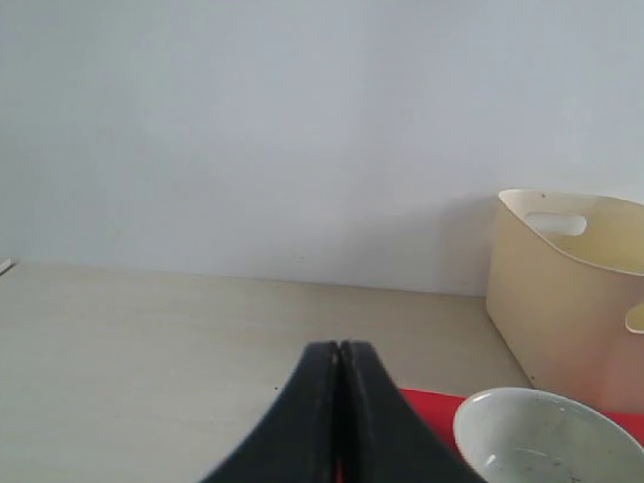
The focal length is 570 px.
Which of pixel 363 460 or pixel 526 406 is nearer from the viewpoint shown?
pixel 363 460

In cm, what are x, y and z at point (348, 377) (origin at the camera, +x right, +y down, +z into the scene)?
(0.5, 2.3, 9.8)

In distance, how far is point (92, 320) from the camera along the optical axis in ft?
1.957

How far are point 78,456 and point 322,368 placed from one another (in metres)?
0.391

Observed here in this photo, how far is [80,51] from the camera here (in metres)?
0.621

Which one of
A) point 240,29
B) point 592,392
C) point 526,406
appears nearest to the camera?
point 526,406

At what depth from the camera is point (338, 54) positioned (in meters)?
0.612

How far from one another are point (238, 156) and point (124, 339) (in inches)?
9.31

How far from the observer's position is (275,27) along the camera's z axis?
60.3 cm

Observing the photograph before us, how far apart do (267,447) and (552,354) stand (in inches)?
19.50

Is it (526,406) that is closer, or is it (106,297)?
(526,406)

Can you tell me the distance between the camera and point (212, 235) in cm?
70.1

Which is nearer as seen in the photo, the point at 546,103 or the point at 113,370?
the point at 113,370

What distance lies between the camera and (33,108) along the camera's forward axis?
0.647m

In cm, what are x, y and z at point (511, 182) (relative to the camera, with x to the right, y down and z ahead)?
(22.3, -7.0, 66.8)

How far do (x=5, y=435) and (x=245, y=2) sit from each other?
0.447 meters

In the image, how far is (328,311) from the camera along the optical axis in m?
0.657

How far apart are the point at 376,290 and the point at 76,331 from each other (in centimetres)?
34.2

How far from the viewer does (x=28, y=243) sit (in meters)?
0.710

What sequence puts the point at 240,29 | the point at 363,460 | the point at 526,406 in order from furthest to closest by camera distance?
1. the point at 240,29
2. the point at 526,406
3. the point at 363,460

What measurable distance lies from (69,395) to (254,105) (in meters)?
0.345

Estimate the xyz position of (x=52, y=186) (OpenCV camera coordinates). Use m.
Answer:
(-0.314, -0.064, 0.682)

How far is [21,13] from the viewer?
60.5 centimetres
